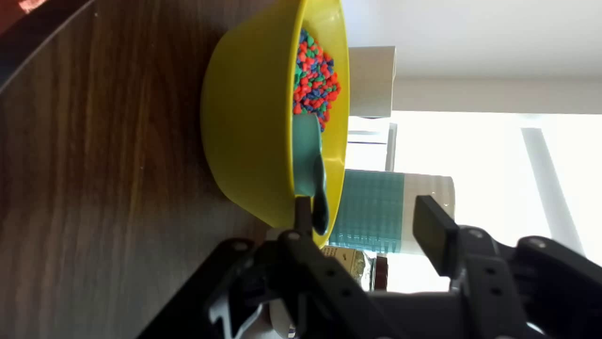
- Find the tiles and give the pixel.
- I can't see the tiles here.
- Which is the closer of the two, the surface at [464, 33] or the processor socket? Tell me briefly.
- I don't see the processor socket anywhere in the frame.
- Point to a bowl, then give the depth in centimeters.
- [249, 117], 17.0 centimetres
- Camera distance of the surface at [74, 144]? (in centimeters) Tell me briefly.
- 12.8 centimetres or so.
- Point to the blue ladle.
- [304, 145]
